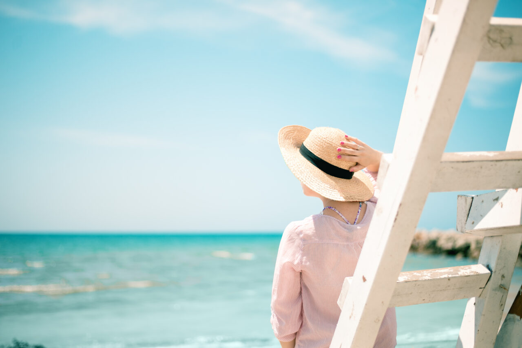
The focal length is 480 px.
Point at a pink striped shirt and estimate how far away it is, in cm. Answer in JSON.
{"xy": [319, 278], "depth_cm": 173.2}
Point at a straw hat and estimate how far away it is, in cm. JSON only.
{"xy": [324, 161], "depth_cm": 184.0}
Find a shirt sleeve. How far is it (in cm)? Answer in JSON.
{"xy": [287, 285], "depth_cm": 175.9}
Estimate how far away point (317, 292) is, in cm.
175.1
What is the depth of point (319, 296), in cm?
175.0
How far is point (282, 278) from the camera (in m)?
1.753
